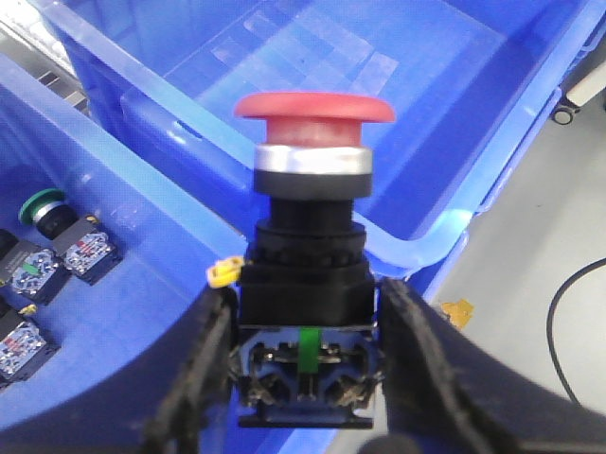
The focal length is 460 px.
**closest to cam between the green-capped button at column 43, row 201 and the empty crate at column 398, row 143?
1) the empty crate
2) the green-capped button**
2) the green-capped button

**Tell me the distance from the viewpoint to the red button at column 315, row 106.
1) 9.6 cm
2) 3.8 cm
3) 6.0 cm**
1) 9.6 cm

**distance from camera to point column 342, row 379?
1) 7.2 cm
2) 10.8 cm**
2) 10.8 cm

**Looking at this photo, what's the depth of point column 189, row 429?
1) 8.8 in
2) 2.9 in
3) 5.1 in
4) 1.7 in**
2) 2.9 in

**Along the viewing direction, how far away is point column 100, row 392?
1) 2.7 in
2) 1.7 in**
1) 2.7 in

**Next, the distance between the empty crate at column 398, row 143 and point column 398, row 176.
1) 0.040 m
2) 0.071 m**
1) 0.040 m

